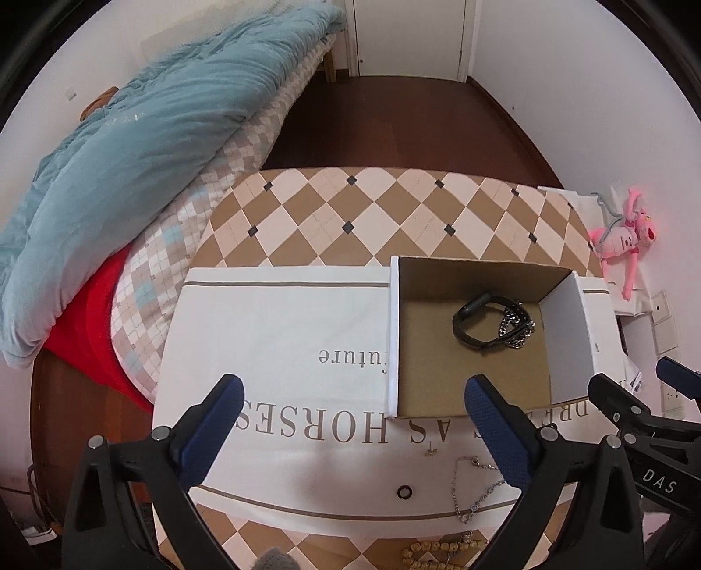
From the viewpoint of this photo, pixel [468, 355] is 233 mm away.
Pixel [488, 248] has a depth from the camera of 284 mm.
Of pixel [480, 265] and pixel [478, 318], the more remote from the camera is pixel [478, 318].
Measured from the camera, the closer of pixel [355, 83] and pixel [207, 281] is pixel [207, 281].
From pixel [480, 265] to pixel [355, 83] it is 2006 mm.
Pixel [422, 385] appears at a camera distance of 225 mm.
